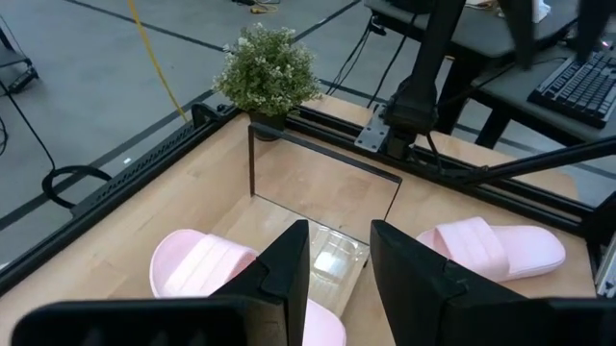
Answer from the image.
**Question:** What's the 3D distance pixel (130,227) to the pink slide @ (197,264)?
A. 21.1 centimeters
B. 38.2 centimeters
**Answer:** A

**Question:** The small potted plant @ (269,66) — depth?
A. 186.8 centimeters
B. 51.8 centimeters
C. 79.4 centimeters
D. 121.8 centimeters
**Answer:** B

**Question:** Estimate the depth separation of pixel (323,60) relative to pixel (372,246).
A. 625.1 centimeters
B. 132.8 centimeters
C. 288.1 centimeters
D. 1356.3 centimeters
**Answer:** C

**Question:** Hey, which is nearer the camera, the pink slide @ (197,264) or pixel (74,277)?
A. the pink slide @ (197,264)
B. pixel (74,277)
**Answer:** A

